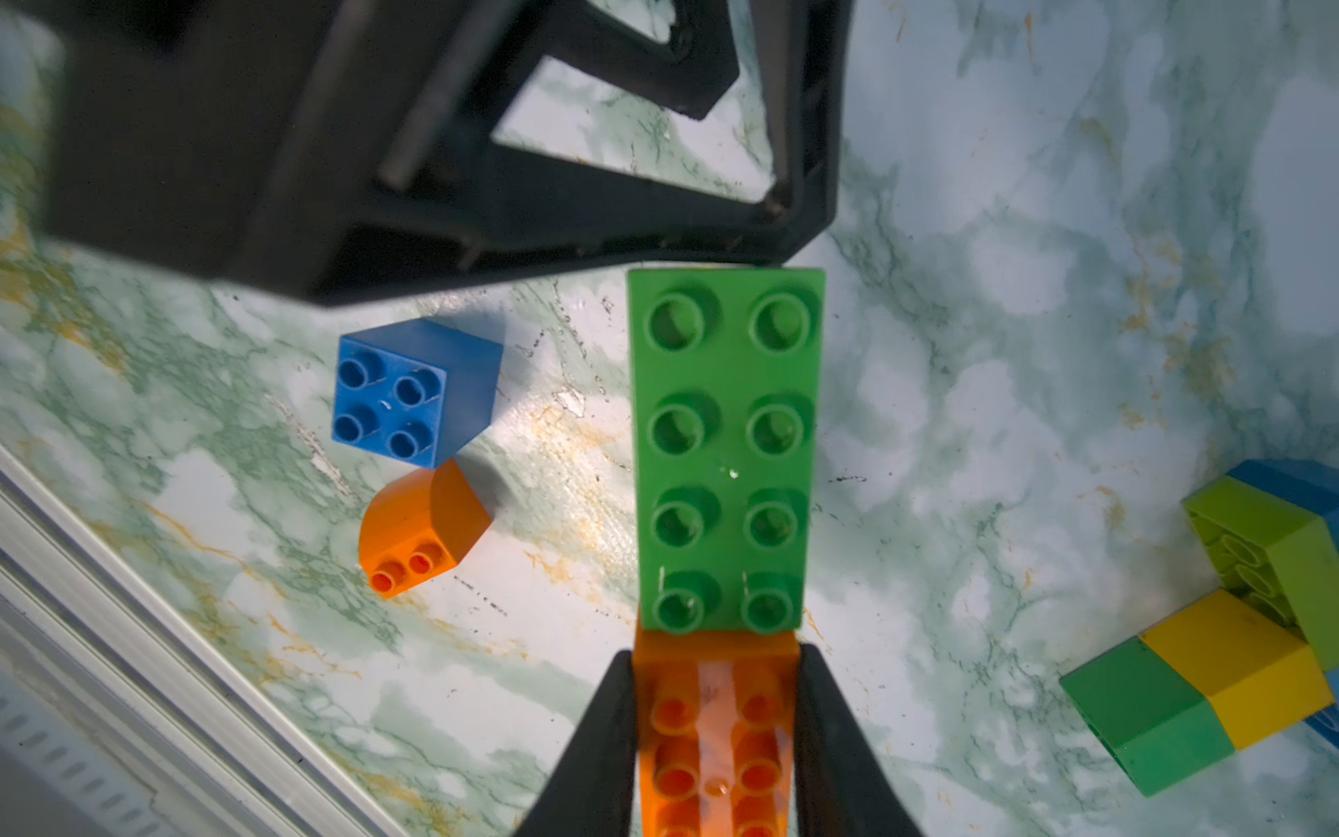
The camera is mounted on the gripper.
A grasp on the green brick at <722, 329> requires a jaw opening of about 3.0cm.
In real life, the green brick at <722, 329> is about 6.1cm long.
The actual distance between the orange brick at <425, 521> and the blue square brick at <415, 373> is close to 5.3cm.
